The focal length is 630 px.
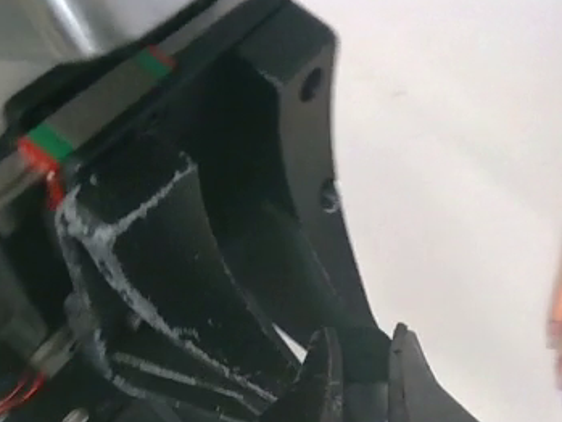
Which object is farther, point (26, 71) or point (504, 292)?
point (504, 292)

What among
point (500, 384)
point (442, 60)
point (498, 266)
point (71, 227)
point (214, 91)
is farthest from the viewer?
point (442, 60)

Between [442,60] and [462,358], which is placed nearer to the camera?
[462,358]

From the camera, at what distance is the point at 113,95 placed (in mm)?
113

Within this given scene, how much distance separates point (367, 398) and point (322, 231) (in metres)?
0.041

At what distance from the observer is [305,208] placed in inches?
5.79

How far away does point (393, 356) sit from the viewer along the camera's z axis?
118 millimetres

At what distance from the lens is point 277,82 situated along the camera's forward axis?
12.1 cm

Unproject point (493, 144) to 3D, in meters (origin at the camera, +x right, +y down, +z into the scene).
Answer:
(0.173, -0.055, 0.499)

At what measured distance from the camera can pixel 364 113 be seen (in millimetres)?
532

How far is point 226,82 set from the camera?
12.7 centimetres

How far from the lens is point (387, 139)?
20.41 inches

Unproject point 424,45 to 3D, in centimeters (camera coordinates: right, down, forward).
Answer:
(12.6, -14.4, 55.0)

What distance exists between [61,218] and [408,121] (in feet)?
1.457

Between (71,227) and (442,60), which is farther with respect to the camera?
(442,60)

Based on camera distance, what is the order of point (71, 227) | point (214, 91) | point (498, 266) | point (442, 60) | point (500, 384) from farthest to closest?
point (442, 60) > point (498, 266) > point (500, 384) > point (214, 91) > point (71, 227)

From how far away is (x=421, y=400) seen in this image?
0.307ft

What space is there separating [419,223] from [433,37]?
0.177 metres

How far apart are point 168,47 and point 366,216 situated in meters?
0.383

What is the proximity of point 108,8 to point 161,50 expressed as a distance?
57 mm

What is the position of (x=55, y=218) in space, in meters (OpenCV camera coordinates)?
(-0.036, 0.001, 0.108)

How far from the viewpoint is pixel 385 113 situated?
52.9cm
